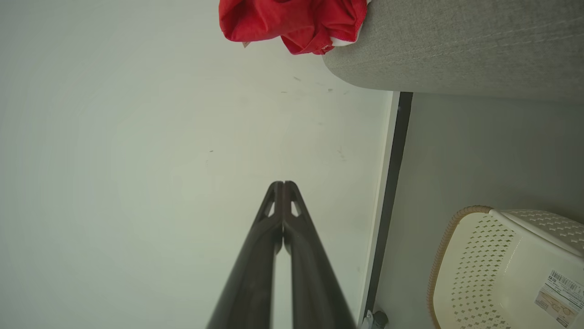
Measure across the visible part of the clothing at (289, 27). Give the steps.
Physical size ≈ 14.9 cm
Edges: (220, 27), (360, 27)
Apparent size = 360 - 220 = 140 px
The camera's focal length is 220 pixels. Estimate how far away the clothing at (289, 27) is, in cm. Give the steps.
Distance from the camera = focal length × physical size / apparent size = 220 × 14.9 / 140 = 23.4 cm
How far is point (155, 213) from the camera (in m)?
0.673
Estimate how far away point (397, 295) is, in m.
0.775
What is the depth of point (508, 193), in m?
0.407
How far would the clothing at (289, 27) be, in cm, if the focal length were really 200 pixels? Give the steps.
Distance from the camera = focal length × physical size / apparent size = 200 × 14.9 / 140 = 21.3 cm
